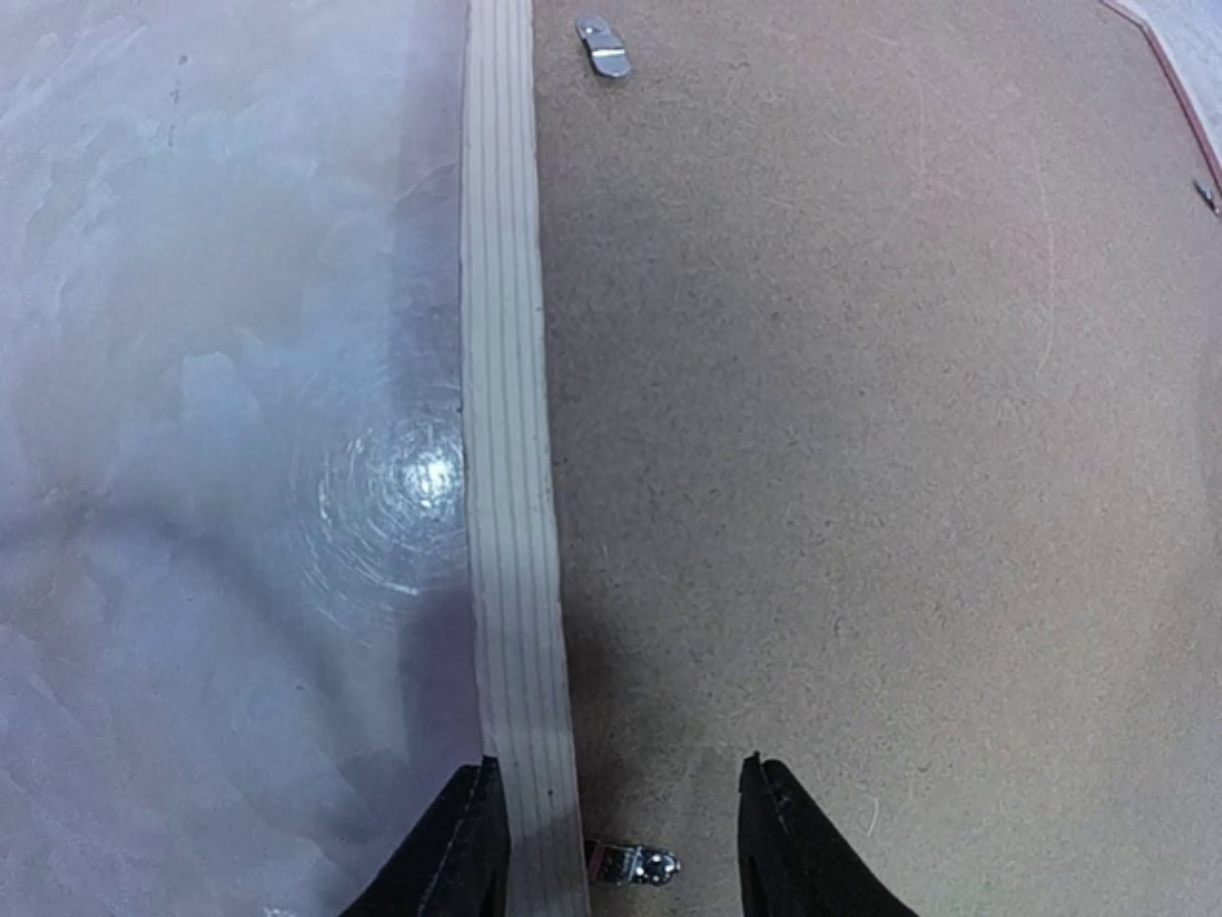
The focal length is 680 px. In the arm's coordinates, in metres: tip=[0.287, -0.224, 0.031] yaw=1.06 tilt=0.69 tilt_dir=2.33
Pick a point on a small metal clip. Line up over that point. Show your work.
Small metal clip: pixel (638, 864)
Spot straight below the gripper: (595, 765)
Gap right in the image ~ 0.007 m
Gap up in the image ~ -0.020 m
Image right, in the arm's axes = (cos(yaw), sin(yaw)) = (cos(1.06), sin(1.06)) = (0.489, 0.872)
Image up, in the arm's axes = (-sin(yaw), cos(yaw)) = (-0.872, 0.489)
Move = gap right * image right + gap up * image up = 0.007 * (0.489, 0.872) + (-0.020) * (-0.872, 0.489) = (0.021, -0.004) m
Target = tip + move = (0.287, -0.224) + (0.021, -0.004) = (0.308, -0.228) m
Distance to move = sqrt(0.021**2 + (-0.004)**2) = 0.021 m
Already lined up (within 0.02 m)? 0.021 >= 0.02, so no
